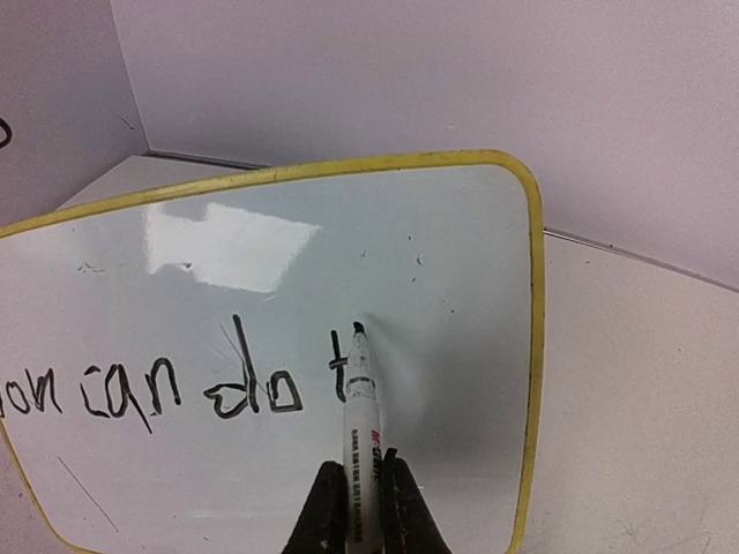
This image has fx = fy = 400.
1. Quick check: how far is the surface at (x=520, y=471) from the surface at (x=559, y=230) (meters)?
roughly 0.384 m
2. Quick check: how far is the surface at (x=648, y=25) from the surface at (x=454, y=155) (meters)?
roughly 0.343 m
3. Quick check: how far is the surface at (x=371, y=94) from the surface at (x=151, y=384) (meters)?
roughly 0.431 m
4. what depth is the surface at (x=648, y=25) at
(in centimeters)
roughly 26.0 cm
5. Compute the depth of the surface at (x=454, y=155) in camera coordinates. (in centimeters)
roughly 13.0 cm
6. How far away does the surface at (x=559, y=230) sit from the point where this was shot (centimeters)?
roughly 45.8 cm
